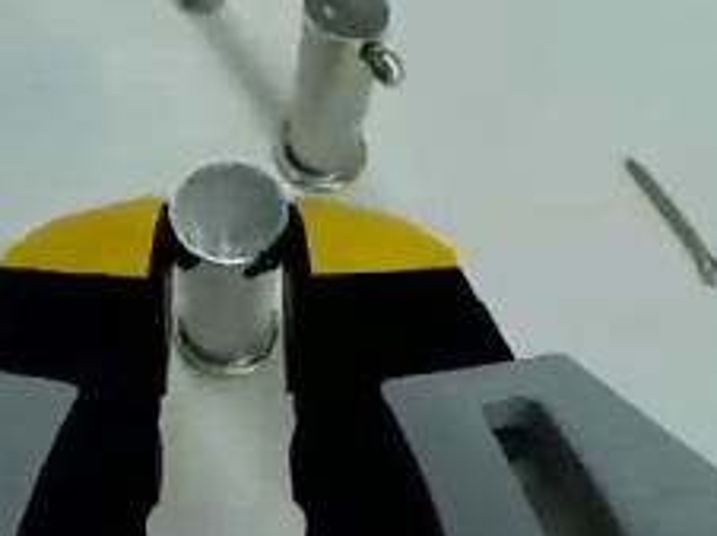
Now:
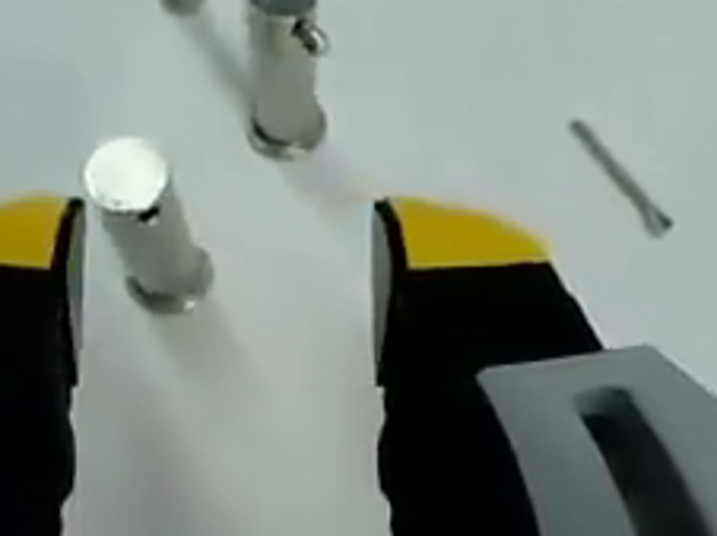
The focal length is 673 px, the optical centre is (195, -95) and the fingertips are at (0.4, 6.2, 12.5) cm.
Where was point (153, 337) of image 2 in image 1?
[205, 399]
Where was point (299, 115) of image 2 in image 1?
[341, 144]
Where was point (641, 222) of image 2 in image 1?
[696, 270]
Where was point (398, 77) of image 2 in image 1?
[446, 102]
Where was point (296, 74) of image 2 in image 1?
[350, 101]
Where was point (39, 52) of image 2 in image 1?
[37, 47]
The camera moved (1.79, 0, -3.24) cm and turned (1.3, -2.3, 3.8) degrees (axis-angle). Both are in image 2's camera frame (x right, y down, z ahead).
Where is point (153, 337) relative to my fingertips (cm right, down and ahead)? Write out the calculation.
In image 1: (205, 399)
Lens distortion: too large to triangulate
Depth ≈ 16.1 cm
Right of the camera ≈ -1.2 cm
Down from the camera ≈ 12.2 cm
From the fingertips = (right, down, depth) - fingertips = (-1.2, 12.2, 16.1) - (0.4, 6.2, 12.5) = (-1.6, 6.0, 3.6) cm
Is that point where the fingertips would close? no
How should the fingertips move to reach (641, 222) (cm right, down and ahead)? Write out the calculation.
In image 1: (696, 270)
Lens distortion: too large to triangulate
Depth ≈ 16.0 cm
Right of the camera ≈ 14.0 cm
Down from the camera ≈ 10.0 cm
From the fingertips = (right, down, depth) - fingertips = (14.0, 10.0, 16.0) - (0.4, 6.2, 12.5) = (13.6, 3.8, 3.5) cm
Is that point where the fingertips would close? no
